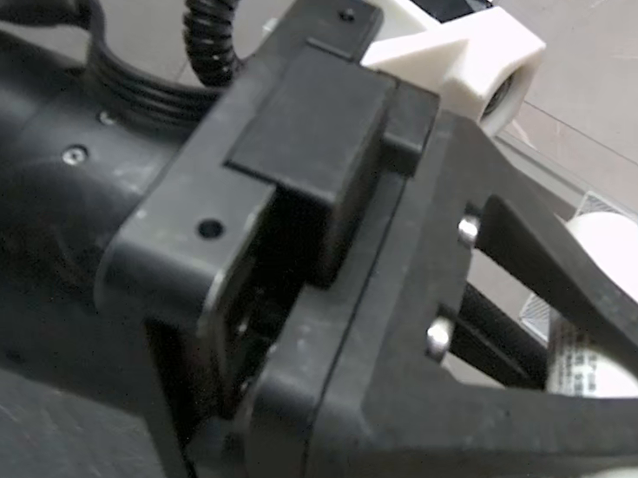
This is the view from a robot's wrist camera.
Would you say the point at (137, 292) or the point at (518, 182) is farther from the camera? Tell me briefly.
It would be the point at (518, 182).
How far does the camera sit from the point at (213, 199), in inches? Tell me briefly.
Maybe 3 inches.
Please tell me the depth of the point at (361, 266) as seen from the camera. Answer in inches. Tell me briefly.
Its depth is about 4 inches.
What's the camera's distance to the point at (590, 356), in inches? Tell me briefly.
Around 4 inches.
